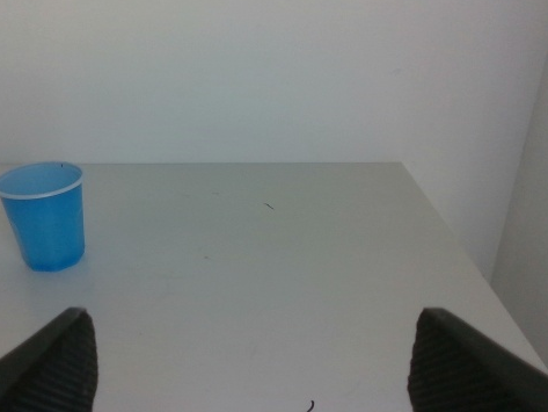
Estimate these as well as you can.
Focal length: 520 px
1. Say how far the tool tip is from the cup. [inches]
12.6 in
